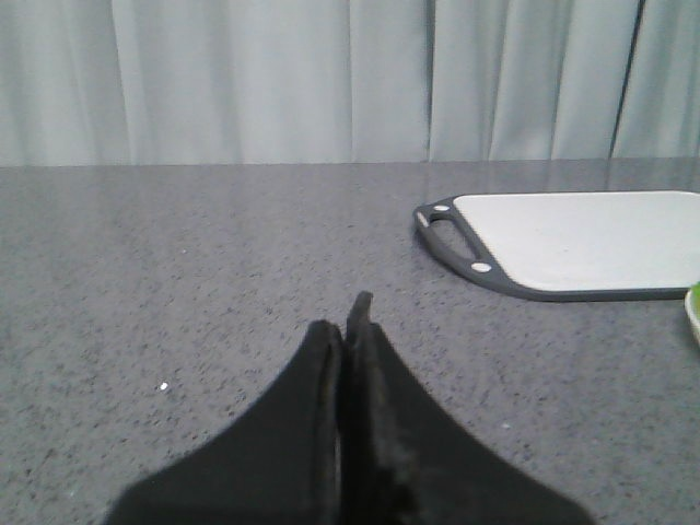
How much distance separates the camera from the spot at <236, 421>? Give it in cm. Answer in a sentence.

Seen from the camera, the spot at <236, 421> lies at a depth of 7.7 cm.

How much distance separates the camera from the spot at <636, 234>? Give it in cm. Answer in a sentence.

Seen from the camera, the spot at <636, 234> lies at a depth of 51.2 cm.

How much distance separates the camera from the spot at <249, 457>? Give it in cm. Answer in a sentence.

Seen from the camera, the spot at <249, 457> lies at a depth of 6.6 cm.

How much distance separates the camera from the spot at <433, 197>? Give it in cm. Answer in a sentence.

Seen from the camera, the spot at <433, 197> lies at a depth of 63.4 cm.

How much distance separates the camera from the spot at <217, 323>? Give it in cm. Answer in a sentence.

Seen from the camera, the spot at <217, 323> lies at a depth of 37.5 cm.

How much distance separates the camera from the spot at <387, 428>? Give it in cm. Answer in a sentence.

Seen from the camera, the spot at <387, 428> lies at a depth of 7.8 cm.

